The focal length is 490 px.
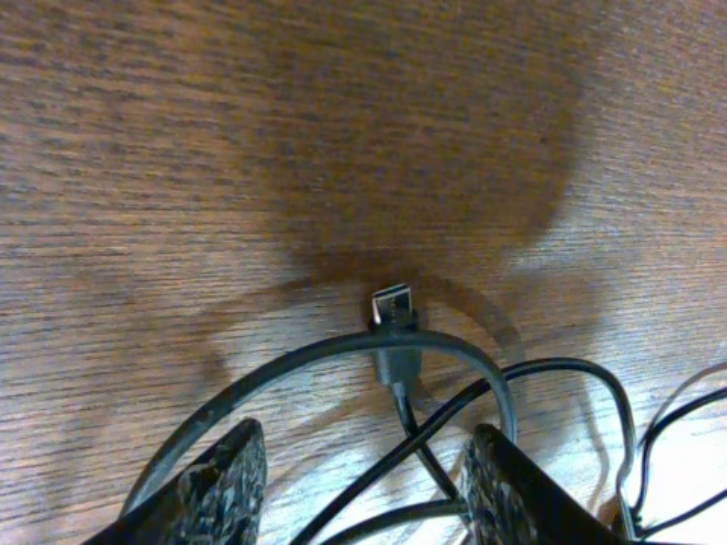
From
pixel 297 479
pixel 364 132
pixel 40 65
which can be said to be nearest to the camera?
pixel 40 65

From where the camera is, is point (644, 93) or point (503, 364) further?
point (503, 364)

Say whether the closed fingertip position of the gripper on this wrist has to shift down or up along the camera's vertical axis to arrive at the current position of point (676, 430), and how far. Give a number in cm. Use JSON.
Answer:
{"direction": "down", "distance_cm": 3.1}

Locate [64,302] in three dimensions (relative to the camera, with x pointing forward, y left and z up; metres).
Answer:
(0.079, 0.047, -0.005)

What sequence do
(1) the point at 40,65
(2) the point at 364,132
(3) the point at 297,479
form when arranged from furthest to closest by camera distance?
1. (3) the point at 297,479
2. (2) the point at 364,132
3. (1) the point at 40,65

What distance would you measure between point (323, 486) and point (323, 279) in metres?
0.063

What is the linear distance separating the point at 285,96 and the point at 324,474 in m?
0.093

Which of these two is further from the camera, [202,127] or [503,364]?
[503,364]

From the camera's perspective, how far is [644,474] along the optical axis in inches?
8.02

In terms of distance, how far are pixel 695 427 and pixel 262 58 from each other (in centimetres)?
22.4

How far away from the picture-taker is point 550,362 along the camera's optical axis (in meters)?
0.135

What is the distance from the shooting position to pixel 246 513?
81 millimetres

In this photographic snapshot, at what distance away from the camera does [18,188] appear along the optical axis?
2.71 inches

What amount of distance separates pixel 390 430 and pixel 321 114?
0.082 meters

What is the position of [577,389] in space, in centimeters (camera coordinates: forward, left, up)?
(15.1, -6.7, -3.7)

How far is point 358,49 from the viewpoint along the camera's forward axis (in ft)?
0.250

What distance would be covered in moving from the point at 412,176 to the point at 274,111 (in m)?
0.028

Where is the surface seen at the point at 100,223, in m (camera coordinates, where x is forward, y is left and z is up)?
(0.075, 0.040, 0.007)

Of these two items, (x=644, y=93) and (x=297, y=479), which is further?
(x=297, y=479)

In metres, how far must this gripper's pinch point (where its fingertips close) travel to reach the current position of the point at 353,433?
0.027

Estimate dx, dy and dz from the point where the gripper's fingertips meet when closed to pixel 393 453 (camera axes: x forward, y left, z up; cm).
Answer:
(3.2, -0.6, -1.3)

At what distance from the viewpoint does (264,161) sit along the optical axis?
7.9 centimetres

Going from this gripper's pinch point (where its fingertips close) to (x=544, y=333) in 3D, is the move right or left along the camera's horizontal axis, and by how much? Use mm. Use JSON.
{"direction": "right", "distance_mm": 47}

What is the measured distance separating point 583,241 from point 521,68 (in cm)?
4.8

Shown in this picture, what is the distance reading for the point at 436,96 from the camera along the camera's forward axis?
85 mm

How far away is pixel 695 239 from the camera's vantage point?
135mm

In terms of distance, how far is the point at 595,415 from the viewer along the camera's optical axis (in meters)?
0.164
